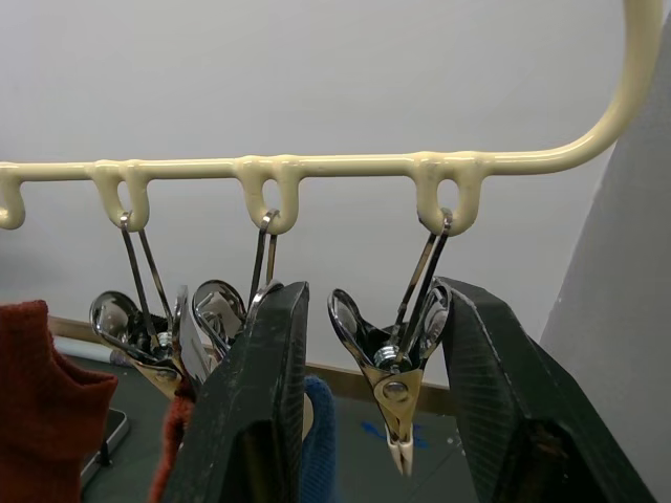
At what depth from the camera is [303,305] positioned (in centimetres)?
9.3

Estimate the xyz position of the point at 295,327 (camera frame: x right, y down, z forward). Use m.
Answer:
(-0.008, 0.016, 0.080)

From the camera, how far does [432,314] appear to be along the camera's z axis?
0.094 metres

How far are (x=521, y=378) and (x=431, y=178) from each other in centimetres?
6.8

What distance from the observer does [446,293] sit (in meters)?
0.091

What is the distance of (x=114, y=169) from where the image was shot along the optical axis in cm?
14.2

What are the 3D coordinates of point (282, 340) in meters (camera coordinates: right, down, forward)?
(-0.010, 0.016, 0.073)

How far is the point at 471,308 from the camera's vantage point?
0.081 meters

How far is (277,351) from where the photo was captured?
0.230 feet

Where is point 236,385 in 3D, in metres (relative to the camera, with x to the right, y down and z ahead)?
(-0.016, 0.022, 0.065)

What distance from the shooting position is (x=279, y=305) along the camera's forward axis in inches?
3.28

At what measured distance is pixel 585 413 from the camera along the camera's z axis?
0.203 ft

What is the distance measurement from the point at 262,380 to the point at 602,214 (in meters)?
0.822

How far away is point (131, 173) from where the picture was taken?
144mm
